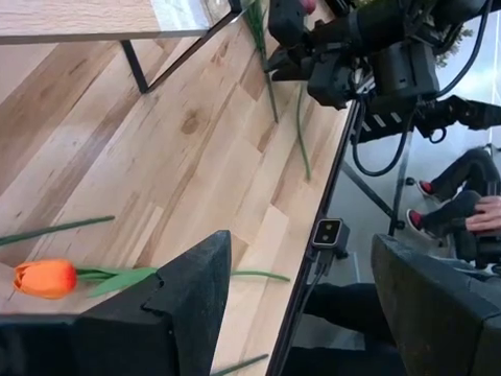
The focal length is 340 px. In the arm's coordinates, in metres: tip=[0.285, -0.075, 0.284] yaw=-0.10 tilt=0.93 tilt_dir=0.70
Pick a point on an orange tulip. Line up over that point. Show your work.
Orange tulip: at (46, 277)
Spot straight below the gripper: (76, 269)
Error right in the picture ≈ -0.027 m
Error up in the picture ≈ -0.008 m
Picture right, in the arm's axes = (cos(yaw), sin(yaw)) = (cos(-0.10), sin(-0.10)) = (0.995, -0.100)
Picture up, in the arm's axes = (-sin(yaw), cos(yaw)) = (0.100, 0.995)
Move = error right × picture right + error up × picture up = -0.027 × (0.995, -0.100) + (-0.008) × (0.100, 0.995) = (-0.028, -0.005) m
Target = tip + move = (0.285, -0.075) + (-0.028, -0.005) = (0.257, -0.080) m
Length of the move = √((-0.028)² + (-0.005)²) = 0.028 m
Already lined up (within 0.02 m)? 0.028 ≥ 0.02, so no
